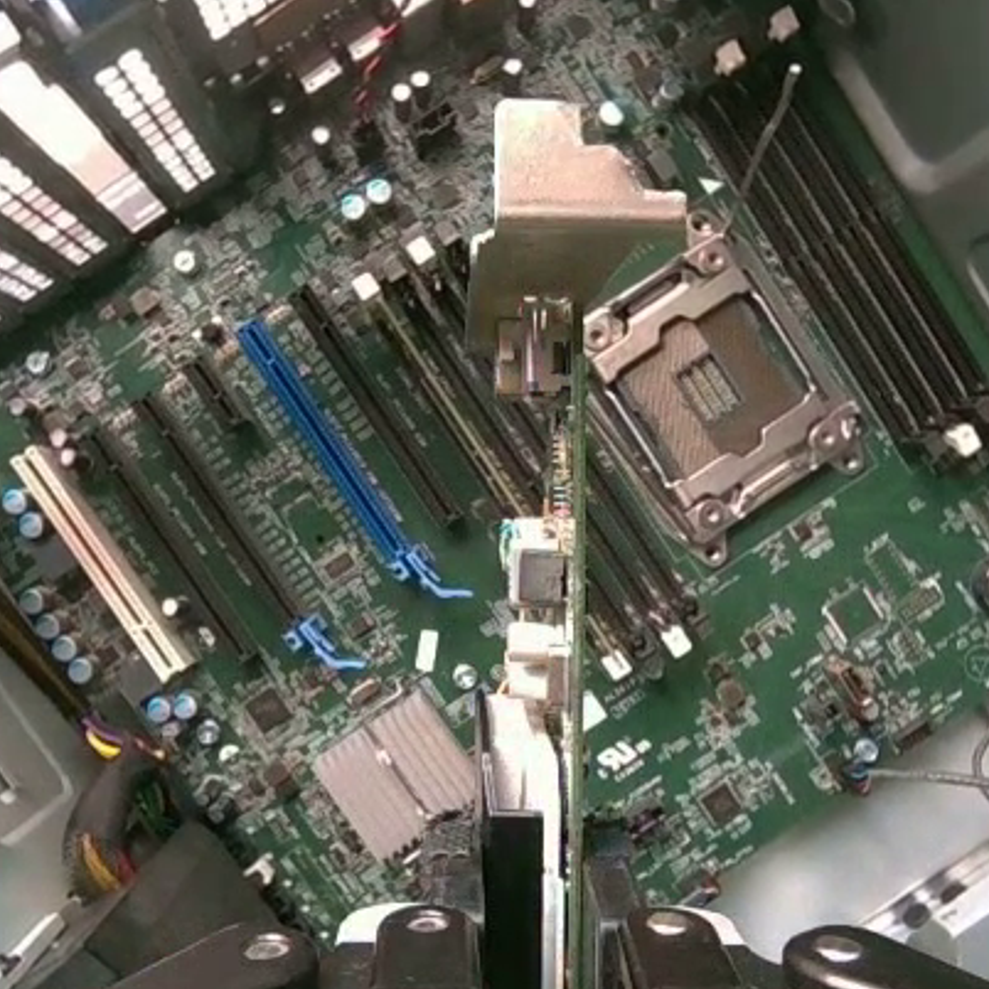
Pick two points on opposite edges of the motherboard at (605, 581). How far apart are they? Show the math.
Real size ≈ 29.0 cm
Edges: (270, 136), (790, 826)
Apparent size = √((790 − 270)² + (826 − 136)²) = 864 px
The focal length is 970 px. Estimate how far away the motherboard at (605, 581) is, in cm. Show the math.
Depth = focal length × real size ÷ apparent size = 970 × 29.0 ÷ 864 = 32.6 cm
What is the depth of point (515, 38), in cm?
31.5
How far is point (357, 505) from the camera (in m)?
0.317
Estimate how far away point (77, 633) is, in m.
0.320
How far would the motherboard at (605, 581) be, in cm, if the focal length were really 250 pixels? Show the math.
Depth = focal length × real size ÷ apparent size = 250 × 29.0 ÷ 864 = 8.4 cm
